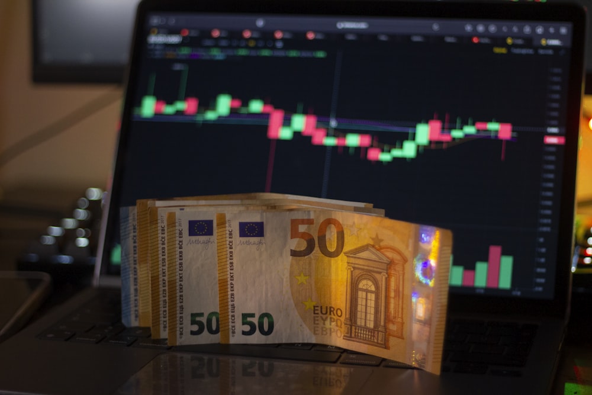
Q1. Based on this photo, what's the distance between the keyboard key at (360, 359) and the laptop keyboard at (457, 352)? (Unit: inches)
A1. around 2.1 in

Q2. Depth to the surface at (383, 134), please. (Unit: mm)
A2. around 658 mm

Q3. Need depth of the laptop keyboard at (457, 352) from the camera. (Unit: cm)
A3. around 55.2 cm

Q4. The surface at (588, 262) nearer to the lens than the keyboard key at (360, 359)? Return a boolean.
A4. false

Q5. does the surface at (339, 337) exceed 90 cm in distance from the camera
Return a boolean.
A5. false

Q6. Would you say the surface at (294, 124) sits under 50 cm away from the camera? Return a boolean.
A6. false

